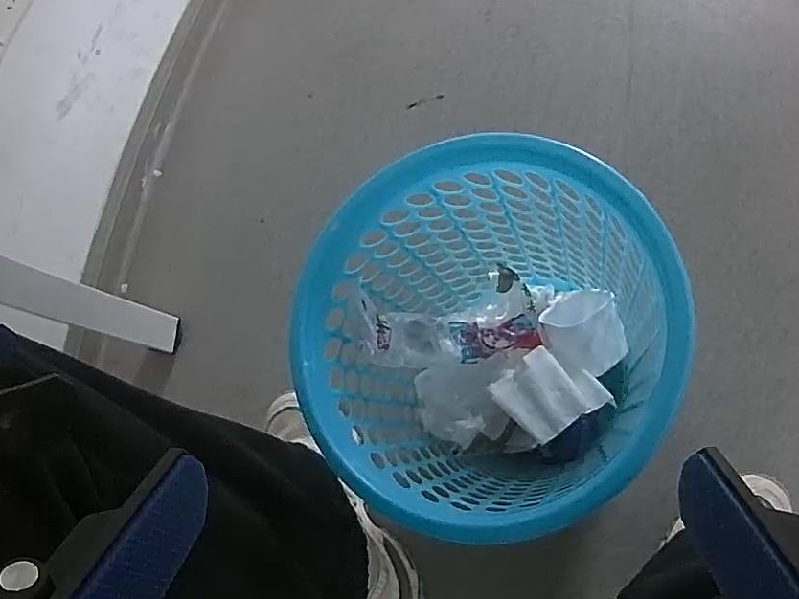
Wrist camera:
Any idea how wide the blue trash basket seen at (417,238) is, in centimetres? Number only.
25.9
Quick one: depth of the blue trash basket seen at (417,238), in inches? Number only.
18.8
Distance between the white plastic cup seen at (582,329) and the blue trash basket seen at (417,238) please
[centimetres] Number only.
15.7
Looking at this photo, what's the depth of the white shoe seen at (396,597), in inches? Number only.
20.6
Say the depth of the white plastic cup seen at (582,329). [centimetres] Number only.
48.6
